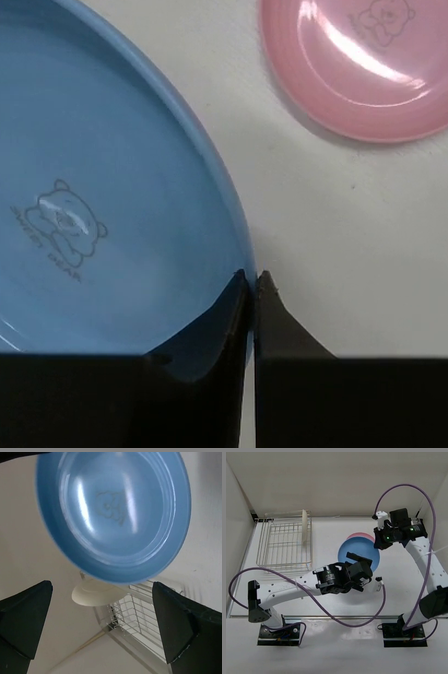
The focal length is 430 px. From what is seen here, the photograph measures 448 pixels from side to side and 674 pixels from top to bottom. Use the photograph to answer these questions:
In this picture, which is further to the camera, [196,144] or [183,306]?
[183,306]

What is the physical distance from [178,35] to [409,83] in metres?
0.20

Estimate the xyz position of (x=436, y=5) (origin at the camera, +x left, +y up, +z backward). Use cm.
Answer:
(-16.7, 17.3, -32.2)

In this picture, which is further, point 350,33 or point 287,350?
point 350,33

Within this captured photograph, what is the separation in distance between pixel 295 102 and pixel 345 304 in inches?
7.02

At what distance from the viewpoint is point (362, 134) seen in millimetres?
332

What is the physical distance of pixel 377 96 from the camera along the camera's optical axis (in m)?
0.34

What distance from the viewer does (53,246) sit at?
20.2cm

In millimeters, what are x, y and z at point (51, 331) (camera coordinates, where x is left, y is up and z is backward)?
(85, -54, -222)

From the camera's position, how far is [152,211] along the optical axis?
6.86 inches

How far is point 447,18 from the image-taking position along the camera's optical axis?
0.32 m

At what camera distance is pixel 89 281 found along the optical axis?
0.20m

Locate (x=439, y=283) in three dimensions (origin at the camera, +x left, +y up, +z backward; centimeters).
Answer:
(-18.7, -5.2, -35.0)

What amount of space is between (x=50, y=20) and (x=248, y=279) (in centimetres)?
11.1

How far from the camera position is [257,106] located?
36.5 cm

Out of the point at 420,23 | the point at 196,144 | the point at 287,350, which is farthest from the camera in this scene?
the point at 420,23

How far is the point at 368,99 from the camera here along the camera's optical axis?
34.3cm

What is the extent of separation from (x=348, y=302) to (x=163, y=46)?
0.898 feet

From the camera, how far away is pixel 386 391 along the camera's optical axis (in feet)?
0.10

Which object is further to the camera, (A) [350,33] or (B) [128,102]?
(A) [350,33]

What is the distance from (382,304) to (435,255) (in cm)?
6.2

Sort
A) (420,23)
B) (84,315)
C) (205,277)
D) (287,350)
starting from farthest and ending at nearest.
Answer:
(420,23)
(84,315)
(205,277)
(287,350)

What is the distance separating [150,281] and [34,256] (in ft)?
0.20
